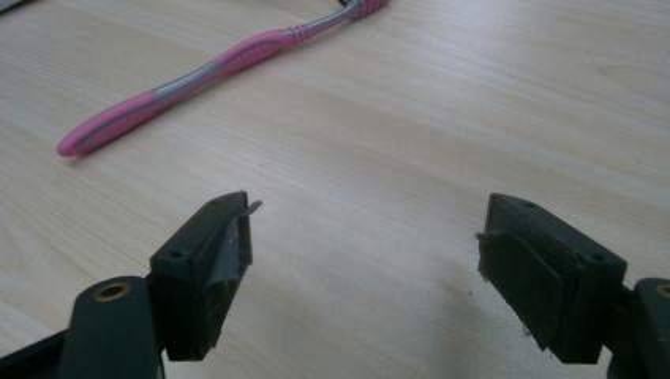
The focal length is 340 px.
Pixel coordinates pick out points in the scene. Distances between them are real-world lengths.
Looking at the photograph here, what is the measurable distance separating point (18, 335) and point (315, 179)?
12.5cm

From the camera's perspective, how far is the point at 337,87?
0.167 metres

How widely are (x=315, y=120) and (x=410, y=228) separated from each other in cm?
6.6

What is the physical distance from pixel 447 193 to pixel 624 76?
10.1 cm

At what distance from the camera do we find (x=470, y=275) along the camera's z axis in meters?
0.121

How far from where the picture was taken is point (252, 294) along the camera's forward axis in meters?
0.126

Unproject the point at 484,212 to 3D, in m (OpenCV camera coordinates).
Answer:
(0.057, 0.009, 0.131)

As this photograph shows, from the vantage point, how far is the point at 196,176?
0.152m

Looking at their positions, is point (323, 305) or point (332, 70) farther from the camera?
point (332, 70)

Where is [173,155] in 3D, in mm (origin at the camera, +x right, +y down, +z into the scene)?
(-75, -16, 158)

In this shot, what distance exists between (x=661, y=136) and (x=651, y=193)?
2.8cm

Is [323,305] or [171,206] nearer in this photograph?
[323,305]

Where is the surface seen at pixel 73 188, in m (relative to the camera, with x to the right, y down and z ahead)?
(-0.118, 0.000, 0.155)

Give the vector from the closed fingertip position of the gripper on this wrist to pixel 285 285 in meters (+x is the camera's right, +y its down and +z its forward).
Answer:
(-0.027, 0.029, 0.014)

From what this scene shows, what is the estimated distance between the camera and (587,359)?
66 millimetres

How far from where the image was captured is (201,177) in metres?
0.151

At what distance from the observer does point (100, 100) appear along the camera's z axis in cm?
17.9

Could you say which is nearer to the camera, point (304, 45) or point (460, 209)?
point (460, 209)

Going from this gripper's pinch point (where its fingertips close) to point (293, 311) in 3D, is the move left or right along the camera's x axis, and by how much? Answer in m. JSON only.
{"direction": "left", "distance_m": 0.023}

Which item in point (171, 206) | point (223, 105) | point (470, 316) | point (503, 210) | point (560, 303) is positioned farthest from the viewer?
point (223, 105)

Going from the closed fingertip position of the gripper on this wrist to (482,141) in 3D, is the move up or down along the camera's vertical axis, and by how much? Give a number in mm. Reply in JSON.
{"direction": "up", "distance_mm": 27}

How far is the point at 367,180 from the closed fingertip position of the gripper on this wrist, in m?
0.032

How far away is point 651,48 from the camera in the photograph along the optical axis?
6.22 inches

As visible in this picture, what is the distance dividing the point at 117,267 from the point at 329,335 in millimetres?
88

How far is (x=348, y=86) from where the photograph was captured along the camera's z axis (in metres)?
0.167

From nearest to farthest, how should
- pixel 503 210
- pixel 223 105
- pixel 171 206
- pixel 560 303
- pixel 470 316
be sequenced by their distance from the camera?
pixel 560 303
pixel 503 210
pixel 470 316
pixel 171 206
pixel 223 105

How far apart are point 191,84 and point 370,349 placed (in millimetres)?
144
